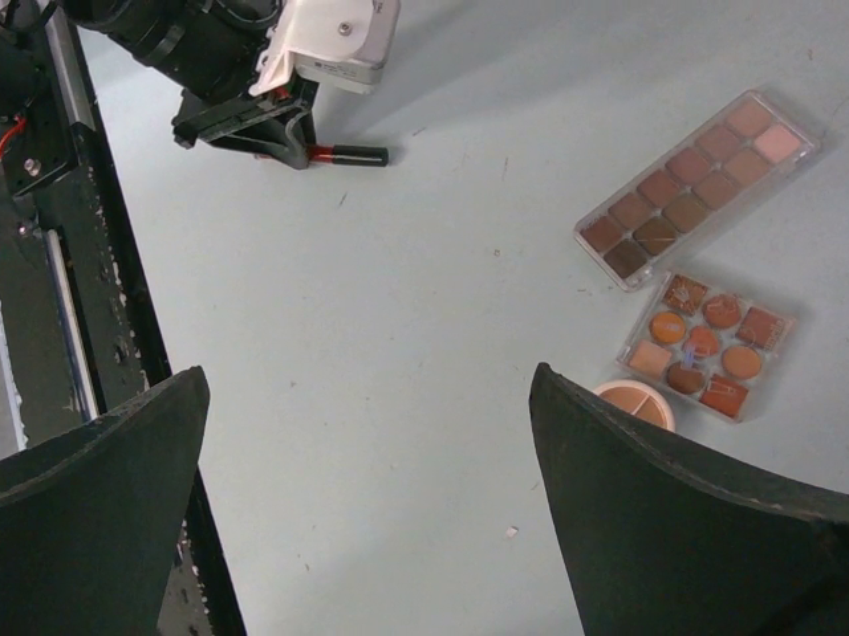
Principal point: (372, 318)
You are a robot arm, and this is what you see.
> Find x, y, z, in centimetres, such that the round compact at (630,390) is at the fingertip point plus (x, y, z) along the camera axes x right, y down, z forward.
(14.4, 2.3, 16.4)
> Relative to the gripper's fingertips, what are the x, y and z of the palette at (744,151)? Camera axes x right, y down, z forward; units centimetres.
(21.9, -11.4, 18.0)
